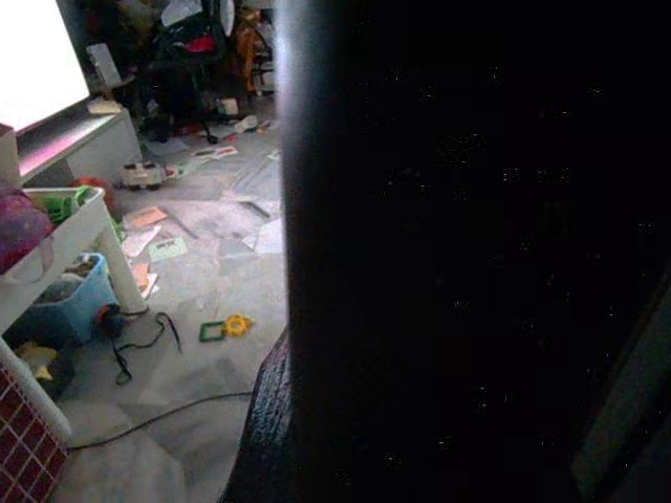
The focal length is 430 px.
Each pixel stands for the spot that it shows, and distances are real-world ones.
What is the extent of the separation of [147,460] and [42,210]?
0.578m

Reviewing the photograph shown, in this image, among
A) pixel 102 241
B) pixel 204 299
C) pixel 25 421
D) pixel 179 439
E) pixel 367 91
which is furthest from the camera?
pixel 204 299

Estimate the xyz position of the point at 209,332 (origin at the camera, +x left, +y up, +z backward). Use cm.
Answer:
(33.3, -22.7, -112.0)

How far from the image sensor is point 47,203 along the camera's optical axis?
3.138ft

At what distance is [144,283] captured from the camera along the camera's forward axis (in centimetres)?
129.7

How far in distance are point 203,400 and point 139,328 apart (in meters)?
0.322

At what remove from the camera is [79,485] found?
0.807 metres

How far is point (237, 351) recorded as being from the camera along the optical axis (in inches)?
41.83

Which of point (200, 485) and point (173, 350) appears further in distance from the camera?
point (173, 350)

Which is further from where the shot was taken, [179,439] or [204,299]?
[204,299]

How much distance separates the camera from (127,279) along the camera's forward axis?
111.8 cm

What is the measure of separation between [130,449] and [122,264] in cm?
45.2

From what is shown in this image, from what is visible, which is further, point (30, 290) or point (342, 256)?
point (30, 290)

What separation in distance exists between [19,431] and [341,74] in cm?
92.8

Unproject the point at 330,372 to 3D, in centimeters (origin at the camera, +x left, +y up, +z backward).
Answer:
(0.1, -1.7, -5.7)

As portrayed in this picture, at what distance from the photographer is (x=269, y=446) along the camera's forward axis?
2.46 inches

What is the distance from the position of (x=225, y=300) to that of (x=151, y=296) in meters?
0.226

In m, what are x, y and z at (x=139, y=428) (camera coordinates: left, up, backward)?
(0.415, -0.385, -0.899)

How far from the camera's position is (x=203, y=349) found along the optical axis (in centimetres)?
107.3

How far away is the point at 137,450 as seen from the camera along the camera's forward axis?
86.1cm

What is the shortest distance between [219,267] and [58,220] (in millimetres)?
500

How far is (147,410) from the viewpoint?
933mm

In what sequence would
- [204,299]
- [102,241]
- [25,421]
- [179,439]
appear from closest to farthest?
[25,421] → [179,439] → [102,241] → [204,299]
